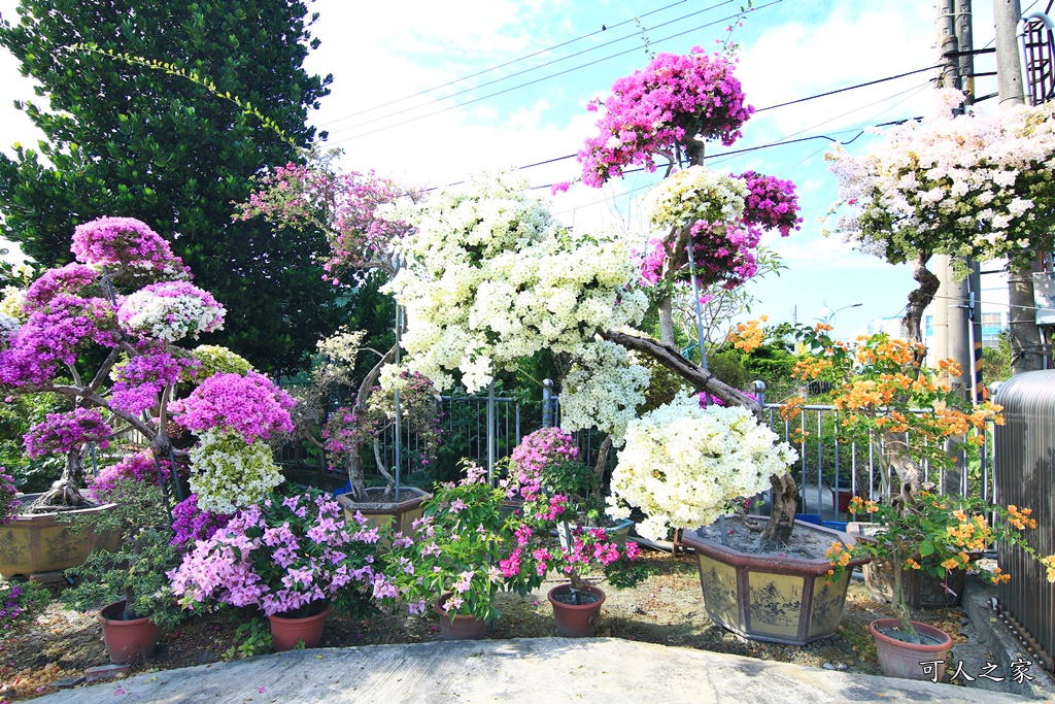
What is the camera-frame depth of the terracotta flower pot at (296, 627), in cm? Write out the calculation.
Edges: (269, 620), (330, 609)
True size across the line of sight: about 37.5 cm
Size in pixels = sqrt((330 - 269)^2 + (620 - 609)^2) = 62 px
Focal length: about 600 px
Distance from the camera = focal length * true size / size in pixels = 600 * 37.5 / 62 = 362.9 cm
